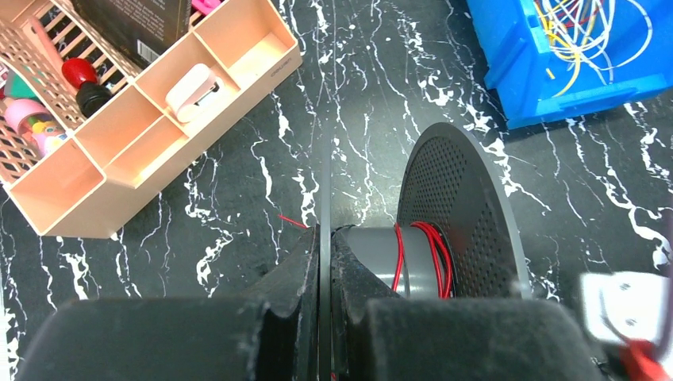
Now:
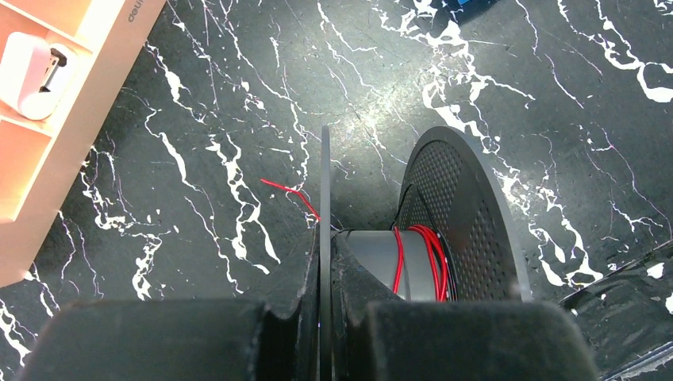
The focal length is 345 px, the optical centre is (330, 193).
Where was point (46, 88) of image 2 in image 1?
[197, 103]
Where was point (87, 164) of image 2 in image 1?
[196, 164]
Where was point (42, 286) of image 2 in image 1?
[121, 248]
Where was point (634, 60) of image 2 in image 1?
[627, 202]
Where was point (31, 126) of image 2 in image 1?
[179, 126]
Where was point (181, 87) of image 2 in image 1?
[287, 129]
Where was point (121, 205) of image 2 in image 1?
[211, 202]
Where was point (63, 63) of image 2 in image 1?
[215, 90]
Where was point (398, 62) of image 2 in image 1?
hidden
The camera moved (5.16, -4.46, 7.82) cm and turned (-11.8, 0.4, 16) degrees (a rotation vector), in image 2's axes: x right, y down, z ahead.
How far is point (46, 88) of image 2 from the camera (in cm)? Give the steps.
Same point in image 1: (197, 103)
Lens distortion: small
Without the rotation = (197, 103) rotated by (11.8, -0.4, -16) degrees = (154, 67)
Disparity in x = 154 - 46 = 108 px
Pixels from centre = 154 - 330 = -176 px
Depth = (focal length × move right - pixels from centre × move ahead) / disparity = (345 × 5.16 - (-176) × 7.82) / 108 = (1780.2 - (-1376.32)) / 108 = 3156.52 / 108 = 29.2 cm
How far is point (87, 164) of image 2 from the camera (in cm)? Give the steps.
Same point in image 1: (196, 164)
Lens distortion: small
Without the rotation = (196, 164) rotated by (11.8, -0.4, -16) degrees = (177, 131)
Disparity in x = 177 - 87 = 90 px
Pixels from centre = 177 - 330 = -153 px
Depth = (focal length × move right - pixels from centre × move ahead) / disparity = (345 × 5.16 - (-153) × 7.82) / 90 = (1780.2 - (-1196.46)) / 90 = 2976.66 / 90 = 33.1 cm
